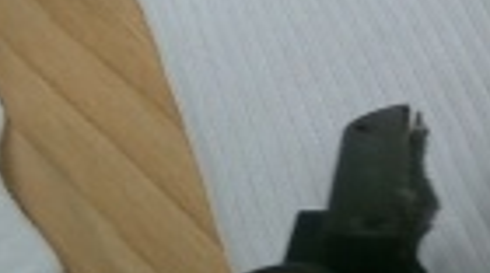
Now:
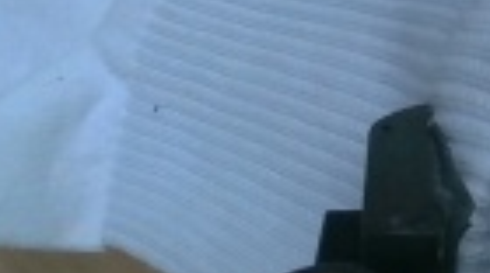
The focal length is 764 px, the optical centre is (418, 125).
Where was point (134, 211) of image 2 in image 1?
out of view
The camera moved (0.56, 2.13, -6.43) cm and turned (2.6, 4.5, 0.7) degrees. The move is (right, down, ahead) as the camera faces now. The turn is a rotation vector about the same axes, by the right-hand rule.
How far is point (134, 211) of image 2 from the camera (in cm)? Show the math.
In image 1: out of view, so can't triangulate
Depth ≈ 14.5 cm
